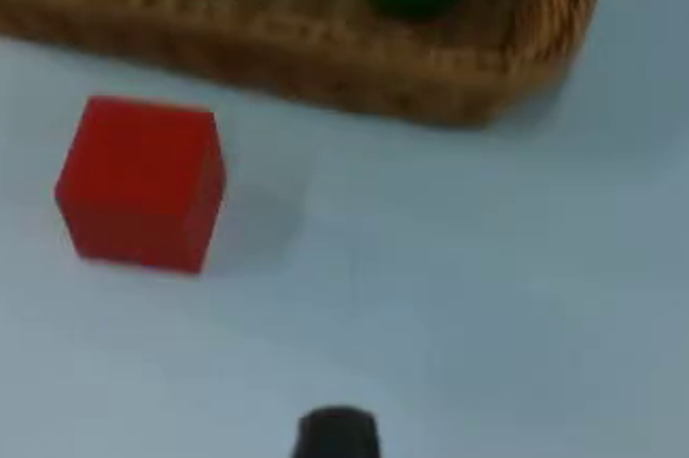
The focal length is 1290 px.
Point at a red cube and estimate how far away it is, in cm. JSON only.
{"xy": [145, 174], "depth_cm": 46.9}
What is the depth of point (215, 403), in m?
0.468
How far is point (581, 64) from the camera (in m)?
0.558
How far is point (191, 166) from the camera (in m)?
0.470
